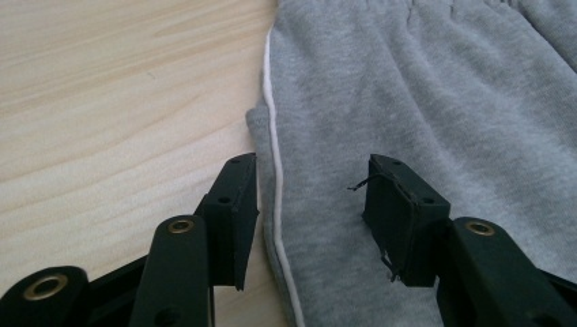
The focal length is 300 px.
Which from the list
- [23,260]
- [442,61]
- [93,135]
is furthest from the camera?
[442,61]

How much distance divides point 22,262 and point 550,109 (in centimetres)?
23.2

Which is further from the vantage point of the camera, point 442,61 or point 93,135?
point 442,61

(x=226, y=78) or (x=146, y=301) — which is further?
(x=226, y=78)

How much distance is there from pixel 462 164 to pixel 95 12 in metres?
0.203

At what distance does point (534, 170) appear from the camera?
11.1 cm

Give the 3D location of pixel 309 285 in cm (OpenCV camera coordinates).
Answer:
(0.6, 3.7, 9.0)

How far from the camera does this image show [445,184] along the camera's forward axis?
4.34 inches

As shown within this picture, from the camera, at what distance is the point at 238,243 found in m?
0.074

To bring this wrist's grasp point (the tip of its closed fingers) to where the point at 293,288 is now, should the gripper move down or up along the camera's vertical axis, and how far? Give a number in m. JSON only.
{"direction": "down", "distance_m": 0.030}

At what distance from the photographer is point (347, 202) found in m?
0.104

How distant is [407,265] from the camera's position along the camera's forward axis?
0.074 metres

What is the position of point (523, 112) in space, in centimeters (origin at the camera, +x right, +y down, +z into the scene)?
(10.9, -2.4, 13.7)

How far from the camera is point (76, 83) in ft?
0.477

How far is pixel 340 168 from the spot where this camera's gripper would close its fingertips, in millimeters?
12

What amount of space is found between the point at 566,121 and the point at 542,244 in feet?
0.225

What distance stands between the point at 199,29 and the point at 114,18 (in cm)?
4.9

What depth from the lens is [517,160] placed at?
0.114 metres

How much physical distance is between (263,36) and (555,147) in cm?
14.6

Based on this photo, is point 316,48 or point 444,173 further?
point 316,48

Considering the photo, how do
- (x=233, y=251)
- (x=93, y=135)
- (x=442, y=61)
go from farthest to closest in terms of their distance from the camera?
(x=442, y=61)
(x=93, y=135)
(x=233, y=251)

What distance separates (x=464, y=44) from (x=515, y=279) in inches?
5.86

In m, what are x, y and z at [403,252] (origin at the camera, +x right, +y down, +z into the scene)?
(0.029, 0.023, 0.075)

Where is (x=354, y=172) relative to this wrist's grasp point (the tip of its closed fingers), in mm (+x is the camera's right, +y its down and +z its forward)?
(16, -4, 0)

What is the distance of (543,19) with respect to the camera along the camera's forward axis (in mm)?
169

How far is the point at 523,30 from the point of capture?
16.3 cm

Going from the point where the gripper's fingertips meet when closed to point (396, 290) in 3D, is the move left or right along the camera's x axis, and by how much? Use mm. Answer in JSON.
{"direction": "right", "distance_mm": 24}
